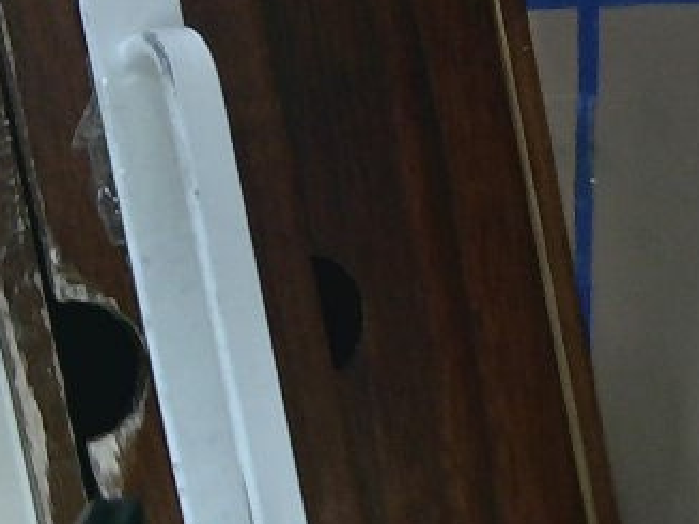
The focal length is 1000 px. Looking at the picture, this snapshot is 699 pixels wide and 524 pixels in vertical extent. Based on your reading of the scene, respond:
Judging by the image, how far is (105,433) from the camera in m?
0.278

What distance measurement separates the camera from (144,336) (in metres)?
0.281

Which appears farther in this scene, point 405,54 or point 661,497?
point 661,497

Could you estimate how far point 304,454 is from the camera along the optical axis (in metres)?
0.306

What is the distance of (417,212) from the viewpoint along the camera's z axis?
0.340 m

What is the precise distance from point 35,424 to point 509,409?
0.165 meters

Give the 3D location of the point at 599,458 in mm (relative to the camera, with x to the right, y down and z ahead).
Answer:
(94, 74, 374)

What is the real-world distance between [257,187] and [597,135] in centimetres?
12.7

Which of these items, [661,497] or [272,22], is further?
[661,497]

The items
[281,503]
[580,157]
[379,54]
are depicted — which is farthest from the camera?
[580,157]

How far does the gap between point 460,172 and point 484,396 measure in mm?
79

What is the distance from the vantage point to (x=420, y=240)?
34.0 centimetres

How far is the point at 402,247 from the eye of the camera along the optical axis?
13.23 inches

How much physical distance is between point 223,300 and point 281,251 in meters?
0.055

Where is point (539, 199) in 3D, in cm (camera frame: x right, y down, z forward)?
(7.0, -2.3, 36.6)

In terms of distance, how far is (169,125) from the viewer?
27.5 cm

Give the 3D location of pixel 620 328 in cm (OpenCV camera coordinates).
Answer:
(10.0, 2.4, 36.5)

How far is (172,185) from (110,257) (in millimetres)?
27

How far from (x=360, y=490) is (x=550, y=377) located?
0.089 metres

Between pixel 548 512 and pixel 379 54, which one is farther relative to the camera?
pixel 548 512

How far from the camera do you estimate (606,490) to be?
1.233 ft

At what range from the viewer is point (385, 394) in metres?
0.329

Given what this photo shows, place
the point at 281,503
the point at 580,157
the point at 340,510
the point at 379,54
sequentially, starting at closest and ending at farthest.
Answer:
the point at 281,503 → the point at 340,510 → the point at 379,54 → the point at 580,157
